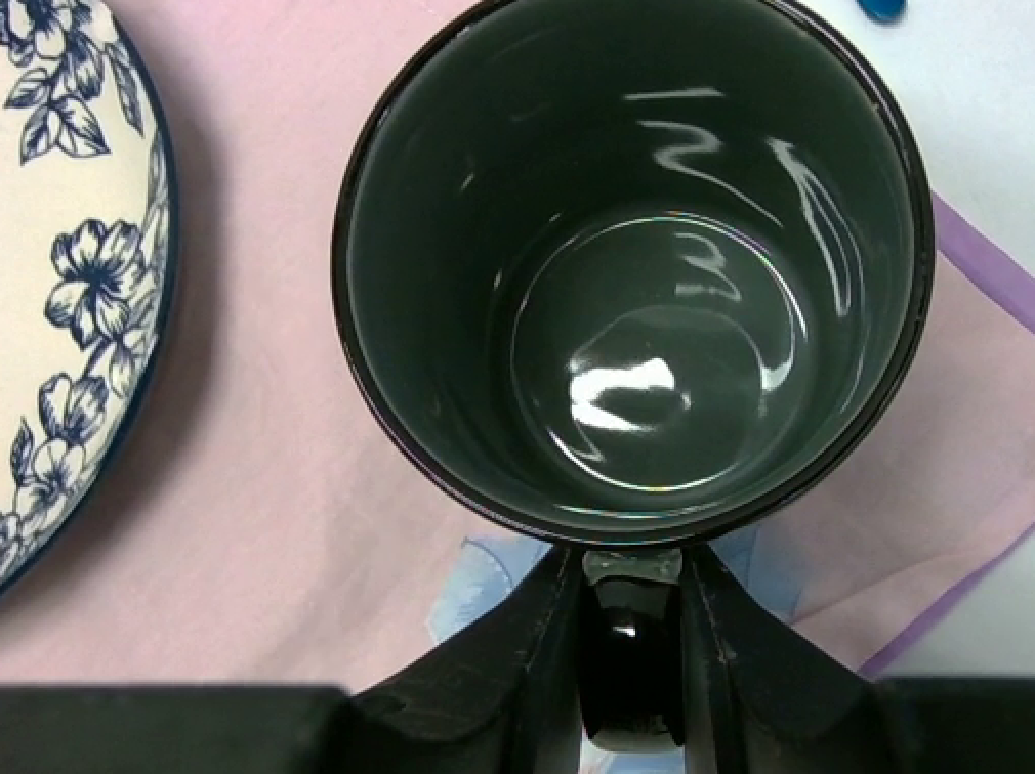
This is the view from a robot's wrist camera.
Operator: Quick one: is the dark glossy mug under 7 in wide? Answer yes or no.
Robot: Yes
Operator: What's the camera's distance to the dark glossy mug? Use inches.
Robot: 6.2 in
Operator: Estimate the distance from the camera to the pink cloth located at [257, 539]. Use inches.
Robot: 8.2 in
